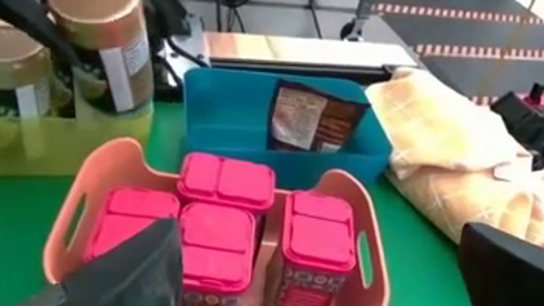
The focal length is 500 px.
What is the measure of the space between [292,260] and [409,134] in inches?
9.70

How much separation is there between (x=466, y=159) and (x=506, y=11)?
3.78 meters

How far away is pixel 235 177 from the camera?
348 mm

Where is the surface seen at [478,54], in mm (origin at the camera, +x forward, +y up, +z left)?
(2971, 596, -1255)

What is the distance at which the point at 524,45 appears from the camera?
322.0cm

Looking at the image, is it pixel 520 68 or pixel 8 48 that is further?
pixel 520 68

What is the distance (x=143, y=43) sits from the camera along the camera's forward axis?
1.166 ft

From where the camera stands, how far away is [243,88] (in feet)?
1.66

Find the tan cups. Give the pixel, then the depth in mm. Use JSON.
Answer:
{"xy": [97, 29], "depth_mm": 319}

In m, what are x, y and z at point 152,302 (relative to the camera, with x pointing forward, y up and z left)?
(0.086, -0.026, 0.020)

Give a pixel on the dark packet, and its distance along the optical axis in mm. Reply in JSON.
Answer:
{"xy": [308, 117], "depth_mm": 439}

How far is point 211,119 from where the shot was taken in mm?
529

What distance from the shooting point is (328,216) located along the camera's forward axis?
0.34 m

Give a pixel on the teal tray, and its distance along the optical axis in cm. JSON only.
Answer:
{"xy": [245, 106], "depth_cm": 52.1}

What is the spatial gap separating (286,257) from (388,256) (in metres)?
0.16

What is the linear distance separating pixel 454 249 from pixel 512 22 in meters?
3.60

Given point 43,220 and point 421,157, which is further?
point 421,157

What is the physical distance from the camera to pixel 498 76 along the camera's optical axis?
2.79 m

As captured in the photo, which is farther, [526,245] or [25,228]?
[25,228]

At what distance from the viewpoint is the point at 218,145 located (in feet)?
1.69
